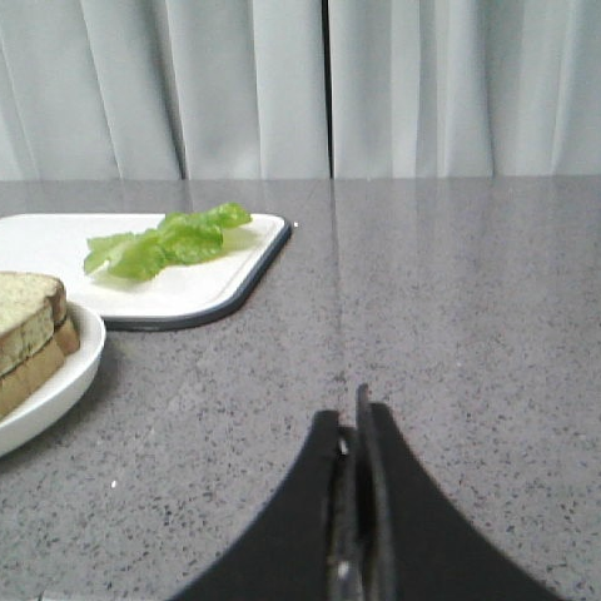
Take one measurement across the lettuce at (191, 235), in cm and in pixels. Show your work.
True span ~ 14.1 cm
Opposite edges: (84, 270), (251, 217)
Span in the image = sqrt((251 - 84)**2 + (270 - 217)**2) = 175 px
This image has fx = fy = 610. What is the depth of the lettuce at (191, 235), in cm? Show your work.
Distance = focal length * true span / span in the image = 610 * 14.1 / 175 = 49.1 cm
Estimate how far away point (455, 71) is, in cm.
68.9
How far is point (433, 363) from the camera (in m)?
0.339
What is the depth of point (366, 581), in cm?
9.0
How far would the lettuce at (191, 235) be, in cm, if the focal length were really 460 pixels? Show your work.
Distance = focal length * true span / span in the image = 460 * 14.1 / 175 = 37.1 cm
